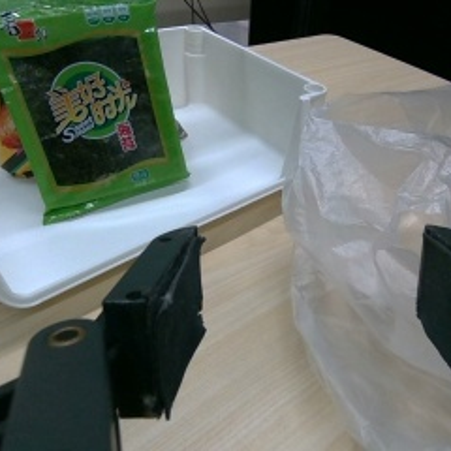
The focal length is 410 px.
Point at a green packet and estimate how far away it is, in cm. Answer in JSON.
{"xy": [70, 51], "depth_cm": 26.1}
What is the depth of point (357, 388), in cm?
20.2
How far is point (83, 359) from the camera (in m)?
0.061
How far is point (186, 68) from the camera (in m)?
0.432
